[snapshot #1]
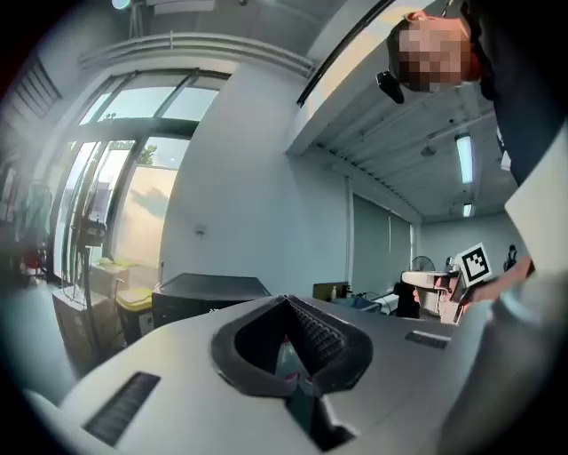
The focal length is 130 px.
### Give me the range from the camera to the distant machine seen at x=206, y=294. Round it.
Around 0.6 m.

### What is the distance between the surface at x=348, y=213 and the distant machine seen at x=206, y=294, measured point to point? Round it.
Around 2.1 m.

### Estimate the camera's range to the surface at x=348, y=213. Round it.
Around 2.0 m.

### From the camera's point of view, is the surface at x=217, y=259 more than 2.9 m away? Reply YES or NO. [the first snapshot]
NO.

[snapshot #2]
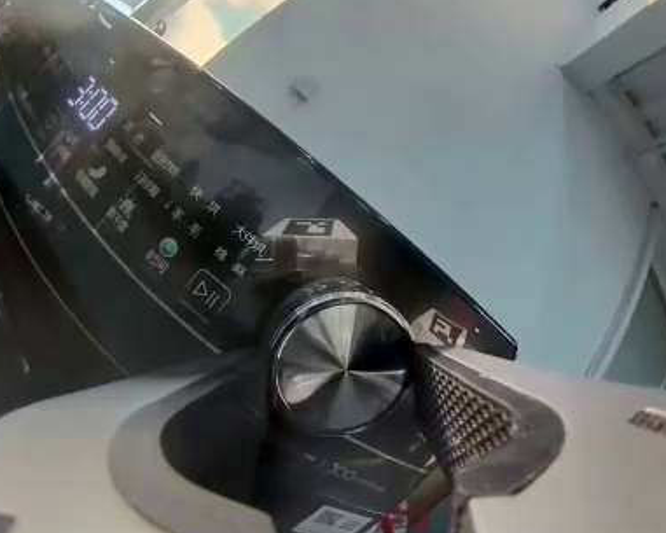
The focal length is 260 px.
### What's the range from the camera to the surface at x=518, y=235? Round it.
Around 0.9 m.

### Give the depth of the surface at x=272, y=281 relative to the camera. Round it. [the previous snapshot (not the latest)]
Around 1.4 m.

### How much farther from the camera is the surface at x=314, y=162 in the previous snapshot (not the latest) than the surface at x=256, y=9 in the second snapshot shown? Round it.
0.8 m.

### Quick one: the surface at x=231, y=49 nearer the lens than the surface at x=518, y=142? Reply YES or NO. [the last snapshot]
YES.

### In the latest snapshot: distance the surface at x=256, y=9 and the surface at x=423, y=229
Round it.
Around 1.6 m.

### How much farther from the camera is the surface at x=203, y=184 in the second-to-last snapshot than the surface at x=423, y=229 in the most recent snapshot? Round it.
0.3 m.

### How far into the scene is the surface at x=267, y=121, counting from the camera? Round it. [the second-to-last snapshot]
Around 1.6 m.

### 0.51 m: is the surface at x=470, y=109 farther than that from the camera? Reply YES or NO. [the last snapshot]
YES.

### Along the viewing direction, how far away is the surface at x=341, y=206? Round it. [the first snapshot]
Around 2.0 m.

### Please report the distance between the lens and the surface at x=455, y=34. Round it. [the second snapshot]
Around 0.8 m.

